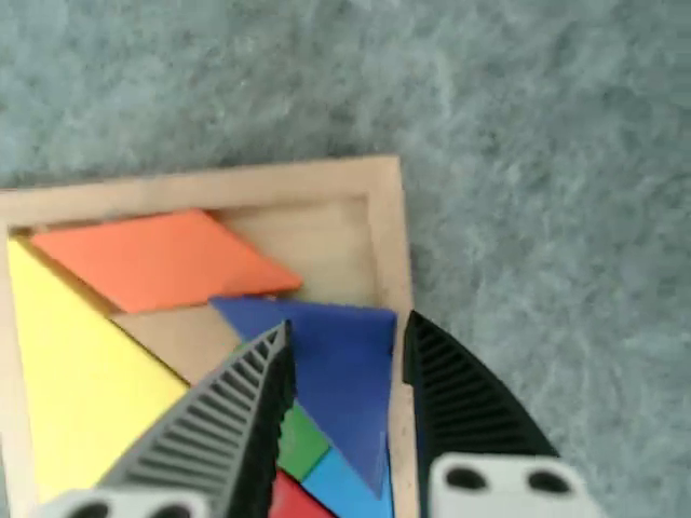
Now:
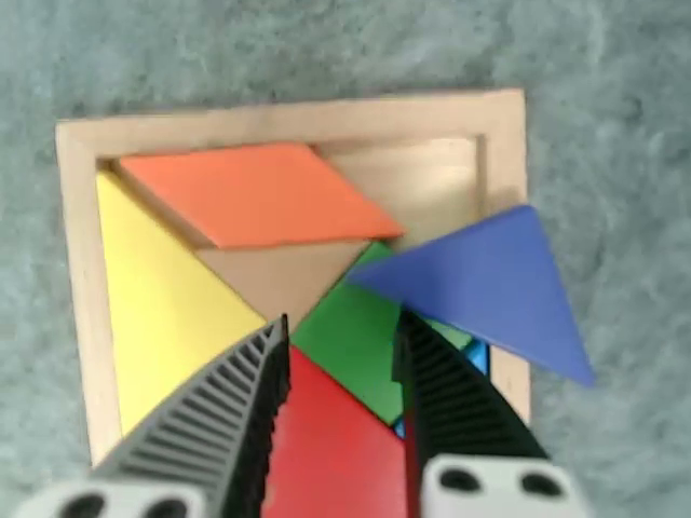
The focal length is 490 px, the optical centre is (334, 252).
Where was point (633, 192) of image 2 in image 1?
[498, 219]
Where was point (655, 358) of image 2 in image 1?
[541, 376]
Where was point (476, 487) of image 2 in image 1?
on the gripper
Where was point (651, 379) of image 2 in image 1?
[540, 397]
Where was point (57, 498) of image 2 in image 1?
on the gripper
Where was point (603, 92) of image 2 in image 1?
[458, 129]
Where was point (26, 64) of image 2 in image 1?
out of view
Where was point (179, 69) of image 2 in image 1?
[69, 139]
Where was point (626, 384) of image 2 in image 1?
hidden
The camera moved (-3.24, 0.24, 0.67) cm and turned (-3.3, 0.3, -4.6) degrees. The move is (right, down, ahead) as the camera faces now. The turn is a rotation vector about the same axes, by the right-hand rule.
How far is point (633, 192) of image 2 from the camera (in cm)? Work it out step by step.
Same point in image 1: (498, 219)
Lens distortion: small
With the camera's turn undone = (498, 219) rotated by (3.3, -0.3, 4.6) degrees = (499, 204)
Disparity in x = 499 − 633 = -134 px
Pixels from centre = 499 − 334 = 165 px
Depth = (focal length × move right − pixels from centre × move ahead) ÷ disparity = (490 × (-3.24) − 165 × 0.67) ÷ (-134) = (-1587.6 − 110.55) ÷ (-134) = -1698.15 ÷ (-134) = 12.7 cm
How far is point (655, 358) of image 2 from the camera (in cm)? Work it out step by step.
Same point in image 1: (541, 376)
Lens distortion: small
With the camera's turn undone = (541, 376) rotated by (3.3, -0.3, 4.6) degrees = (526, 362)
Disparity in x = 526 − 655 = -129 px
Pixels from centre = 526 − 334 = 192 px
Depth = (focal length × move right − pixels from centre × move ahead) ÷ disparity = (490 × (-3.24) − 192 × 0.67) ÷ (-129) = (-1587.6 − 128.64) ÷ (-129) = -1716.24 ÷ (-129) = 13.3 cm
